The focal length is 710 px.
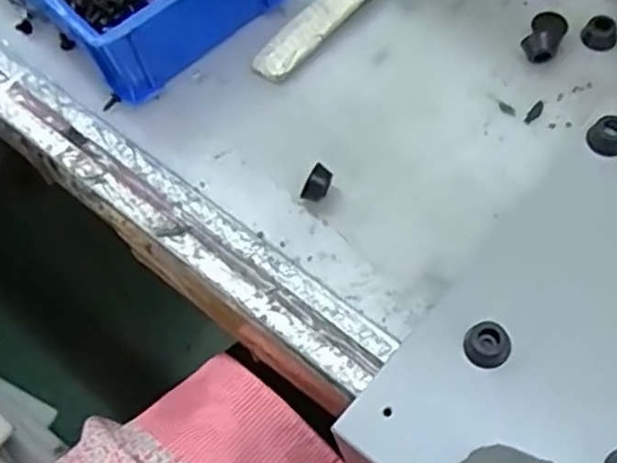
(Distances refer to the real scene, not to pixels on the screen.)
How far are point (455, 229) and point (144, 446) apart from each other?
0.803 ft

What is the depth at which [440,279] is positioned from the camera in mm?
398

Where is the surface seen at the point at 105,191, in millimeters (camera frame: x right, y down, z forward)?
(-124, -24, 462)

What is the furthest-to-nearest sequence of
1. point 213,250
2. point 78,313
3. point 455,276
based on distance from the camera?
1. point 78,313
2. point 213,250
3. point 455,276

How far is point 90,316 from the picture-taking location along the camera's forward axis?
1527 mm

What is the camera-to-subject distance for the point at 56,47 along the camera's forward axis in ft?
1.763

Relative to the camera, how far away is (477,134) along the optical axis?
0.449m

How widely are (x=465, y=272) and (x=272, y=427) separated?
0.554ft

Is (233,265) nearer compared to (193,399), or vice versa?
(233,265)

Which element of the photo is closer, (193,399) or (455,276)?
(455,276)

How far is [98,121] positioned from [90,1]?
75mm

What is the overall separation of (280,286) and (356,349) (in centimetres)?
6.0

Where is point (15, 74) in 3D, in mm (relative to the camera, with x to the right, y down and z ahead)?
(-199, -107, 522)

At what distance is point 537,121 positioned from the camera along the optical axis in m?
0.448

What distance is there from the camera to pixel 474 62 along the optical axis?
0.482m

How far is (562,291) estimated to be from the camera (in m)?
0.380

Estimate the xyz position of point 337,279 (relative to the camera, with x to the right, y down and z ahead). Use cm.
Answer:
(1.8, 2.9, 41.8)

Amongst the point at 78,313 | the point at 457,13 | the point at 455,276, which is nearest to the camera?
the point at 455,276

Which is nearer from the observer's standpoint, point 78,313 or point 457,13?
point 457,13

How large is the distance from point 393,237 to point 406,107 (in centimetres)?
9.6

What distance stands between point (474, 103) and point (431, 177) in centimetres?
6.6

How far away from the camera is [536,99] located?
1.512 feet

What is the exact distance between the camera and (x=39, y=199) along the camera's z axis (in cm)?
139.6
